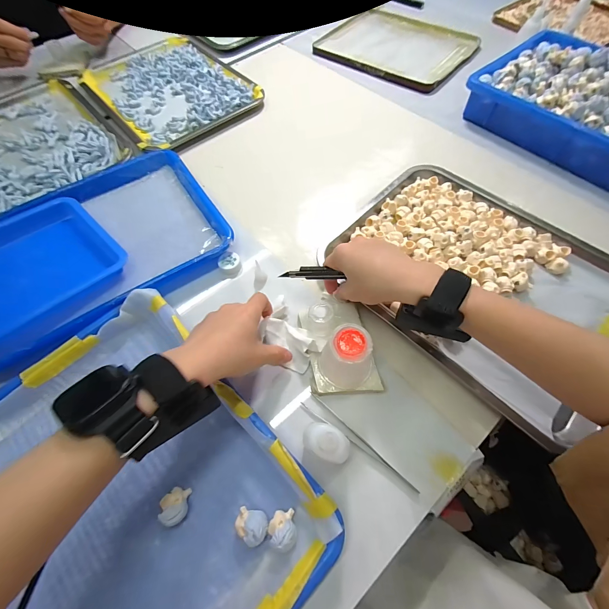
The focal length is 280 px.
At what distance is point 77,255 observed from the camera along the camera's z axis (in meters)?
0.40

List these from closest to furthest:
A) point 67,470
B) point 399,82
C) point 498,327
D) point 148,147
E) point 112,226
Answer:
1. point 67,470
2. point 498,327
3. point 112,226
4. point 148,147
5. point 399,82

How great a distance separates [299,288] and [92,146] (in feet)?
1.52

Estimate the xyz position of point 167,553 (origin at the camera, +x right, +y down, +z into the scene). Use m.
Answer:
(-0.119, 0.217, 0.245)

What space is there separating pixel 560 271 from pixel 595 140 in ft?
0.69

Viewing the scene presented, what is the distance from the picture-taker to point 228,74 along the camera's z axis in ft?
1.89

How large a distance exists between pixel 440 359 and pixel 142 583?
340 mm

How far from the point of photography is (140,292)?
1.090ft

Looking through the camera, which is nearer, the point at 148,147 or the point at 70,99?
the point at 148,147

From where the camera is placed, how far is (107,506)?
25.4cm

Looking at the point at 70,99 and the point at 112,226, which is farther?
the point at 70,99

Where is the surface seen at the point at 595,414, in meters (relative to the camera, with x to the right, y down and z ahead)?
(0.212, 0.080, 0.204)

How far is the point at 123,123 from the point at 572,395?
0.74 meters

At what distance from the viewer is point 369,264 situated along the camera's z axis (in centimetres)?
26.4

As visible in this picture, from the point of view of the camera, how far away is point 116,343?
330mm

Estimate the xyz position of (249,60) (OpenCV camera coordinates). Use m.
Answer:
(-0.124, -0.549, 0.632)

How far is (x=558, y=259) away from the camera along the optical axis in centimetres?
35.2

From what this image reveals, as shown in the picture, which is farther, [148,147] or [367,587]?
[148,147]

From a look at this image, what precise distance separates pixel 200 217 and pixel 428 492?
0.44 meters

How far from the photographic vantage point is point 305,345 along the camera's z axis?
30.1cm

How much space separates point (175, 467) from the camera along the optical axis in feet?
0.90

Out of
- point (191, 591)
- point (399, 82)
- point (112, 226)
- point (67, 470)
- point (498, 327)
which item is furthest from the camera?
point (399, 82)

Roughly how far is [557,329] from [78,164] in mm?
669
